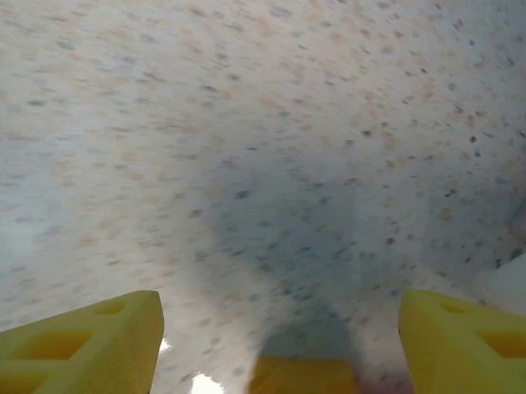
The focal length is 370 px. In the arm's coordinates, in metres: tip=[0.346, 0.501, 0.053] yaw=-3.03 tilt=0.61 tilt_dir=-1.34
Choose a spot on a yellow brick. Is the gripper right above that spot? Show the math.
Yellow brick: at (301, 376)
Where the gripper would land: (288, 284)
Offset right in the image ~ 0.005 m
Offset up in the image ~ -0.029 m
Image right, in the arm's axes = (cos(yaw), sin(yaw)) = (cos(-3.03), sin(-3.03)) = (-0.994, -0.111)
Image up, in the arm's axes = (-sin(yaw), cos(yaw)) = (0.111, -0.994)
Move = offset right * image right + offset up * image up = 0.005 * (-0.994, -0.111) + (-0.029) * (0.111, -0.994) = (-0.008, 0.028) m
Goal = tip + move = (0.346, 0.501) + (-0.008, 0.028) = (0.338, 0.529) m
Distance to move = sqrt((-0.008)**2 + 0.028**2) = 0.029 m
Lined up (within 0.02 m)? 0.029 >= 0.02, so no
